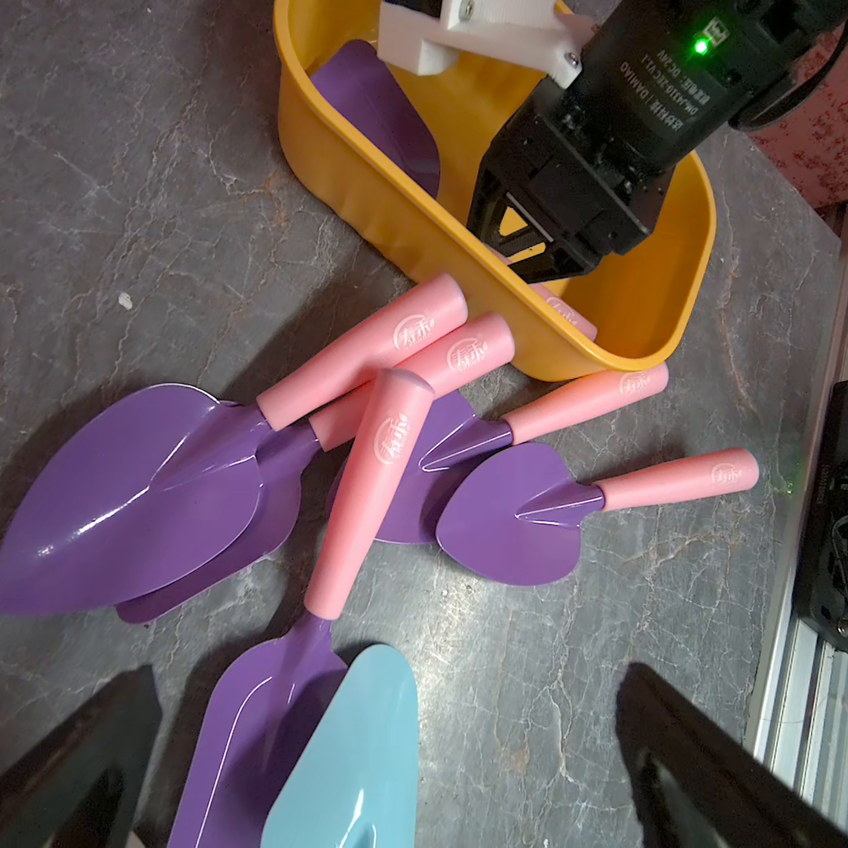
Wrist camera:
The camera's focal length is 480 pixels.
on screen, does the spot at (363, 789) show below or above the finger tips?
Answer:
below
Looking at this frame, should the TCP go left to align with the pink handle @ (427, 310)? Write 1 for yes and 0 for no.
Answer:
0
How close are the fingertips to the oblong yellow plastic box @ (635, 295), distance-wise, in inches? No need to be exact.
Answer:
11 in
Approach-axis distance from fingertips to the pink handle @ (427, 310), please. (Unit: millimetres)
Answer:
148 mm
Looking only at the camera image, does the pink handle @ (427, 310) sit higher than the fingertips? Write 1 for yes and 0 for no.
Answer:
1
